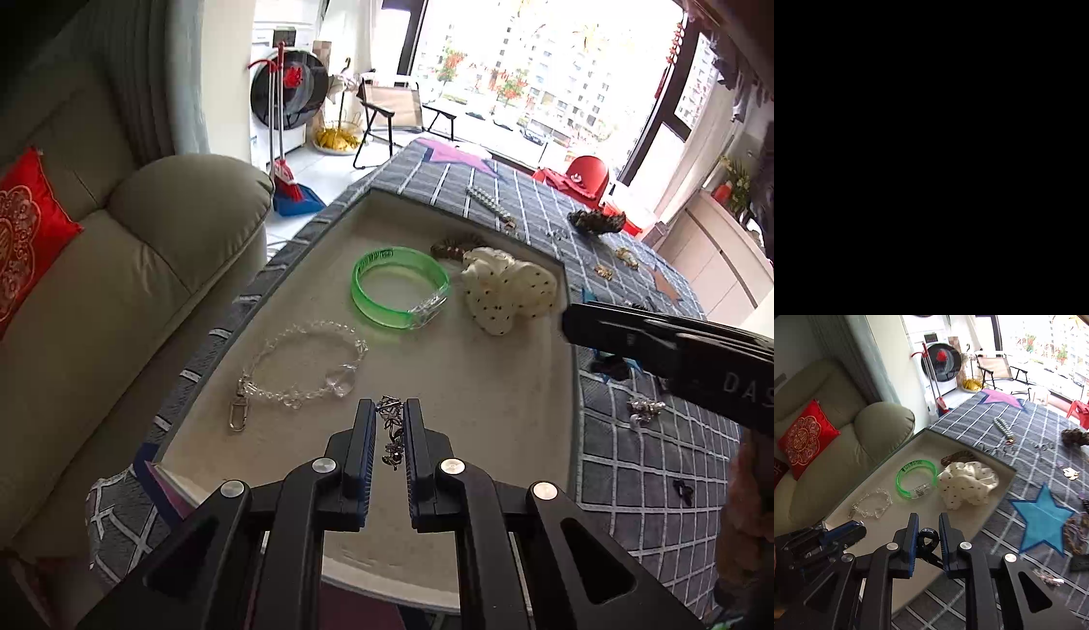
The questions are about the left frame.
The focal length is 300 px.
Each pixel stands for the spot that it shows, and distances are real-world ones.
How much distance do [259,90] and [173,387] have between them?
1564mm

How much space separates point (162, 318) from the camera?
0.340 m

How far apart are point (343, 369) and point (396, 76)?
189.9 centimetres

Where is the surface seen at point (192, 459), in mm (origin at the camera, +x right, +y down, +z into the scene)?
(-110, 72, 129)

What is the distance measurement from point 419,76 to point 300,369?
2249 millimetres

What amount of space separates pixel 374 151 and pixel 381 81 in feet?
1.587

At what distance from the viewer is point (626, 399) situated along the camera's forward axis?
0.214 meters

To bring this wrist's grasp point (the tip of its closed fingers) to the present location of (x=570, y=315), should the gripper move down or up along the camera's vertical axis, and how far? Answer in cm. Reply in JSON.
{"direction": "up", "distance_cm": 4.2}

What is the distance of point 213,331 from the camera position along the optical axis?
194 millimetres

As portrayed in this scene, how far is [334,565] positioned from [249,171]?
0.551 metres

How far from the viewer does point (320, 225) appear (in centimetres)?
27.9

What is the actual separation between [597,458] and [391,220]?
282 mm

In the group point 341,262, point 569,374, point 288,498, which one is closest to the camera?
point 288,498

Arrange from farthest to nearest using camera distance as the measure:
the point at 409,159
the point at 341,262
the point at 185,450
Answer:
the point at 409,159 → the point at 341,262 → the point at 185,450

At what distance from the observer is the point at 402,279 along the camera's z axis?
24.1 centimetres

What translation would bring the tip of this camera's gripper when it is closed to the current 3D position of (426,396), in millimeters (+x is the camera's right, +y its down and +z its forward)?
(23, 6, 54)

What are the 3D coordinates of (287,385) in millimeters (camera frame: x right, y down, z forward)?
(-62, 33, 173)

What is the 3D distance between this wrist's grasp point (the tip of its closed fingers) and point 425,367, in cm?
7.2

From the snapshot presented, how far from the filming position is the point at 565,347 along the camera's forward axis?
0.680 ft

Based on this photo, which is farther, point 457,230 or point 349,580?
point 457,230

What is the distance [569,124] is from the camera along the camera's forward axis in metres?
1.411

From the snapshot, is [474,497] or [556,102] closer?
[474,497]

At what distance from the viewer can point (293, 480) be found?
7.1 centimetres

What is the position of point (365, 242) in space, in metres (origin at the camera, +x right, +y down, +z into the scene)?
(-0.022, -0.080, 0.262)

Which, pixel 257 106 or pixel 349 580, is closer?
pixel 349 580

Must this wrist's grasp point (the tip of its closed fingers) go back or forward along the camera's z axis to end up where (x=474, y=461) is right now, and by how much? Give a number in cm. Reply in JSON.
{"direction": "forward", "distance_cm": 3.4}

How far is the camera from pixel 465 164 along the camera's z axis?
466 millimetres
